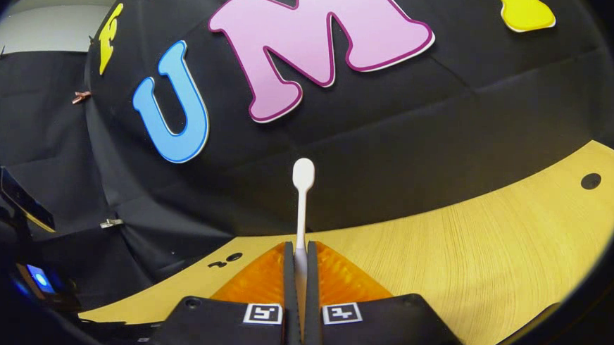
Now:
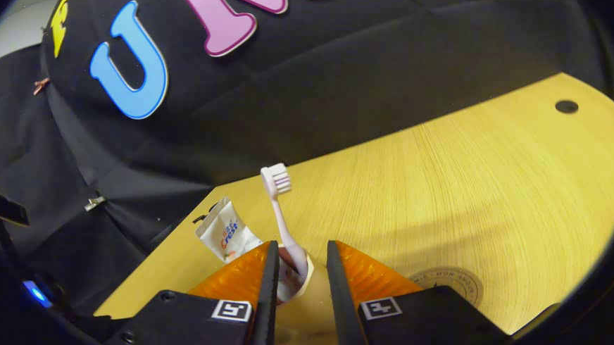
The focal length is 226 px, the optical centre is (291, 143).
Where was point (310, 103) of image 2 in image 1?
[345, 178]
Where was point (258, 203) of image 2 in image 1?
hidden
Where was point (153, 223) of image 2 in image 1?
[167, 255]
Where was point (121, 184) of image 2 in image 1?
[142, 213]
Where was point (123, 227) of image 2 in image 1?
[135, 252]
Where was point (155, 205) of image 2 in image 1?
[172, 239]
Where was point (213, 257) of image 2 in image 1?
hidden
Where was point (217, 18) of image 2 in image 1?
[264, 82]
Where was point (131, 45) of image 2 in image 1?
[176, 88]
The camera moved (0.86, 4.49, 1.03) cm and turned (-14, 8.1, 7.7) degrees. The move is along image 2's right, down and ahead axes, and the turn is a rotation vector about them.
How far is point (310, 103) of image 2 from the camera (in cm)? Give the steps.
In image 1: (345, 178)
Lens distortion: too large to triangulate
Estimated depth ≈ 40.8 cm
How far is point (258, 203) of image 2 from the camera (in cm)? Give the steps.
In image 1: hidden, so can't triangulate
Estimated depth ≈ 44.5 cm
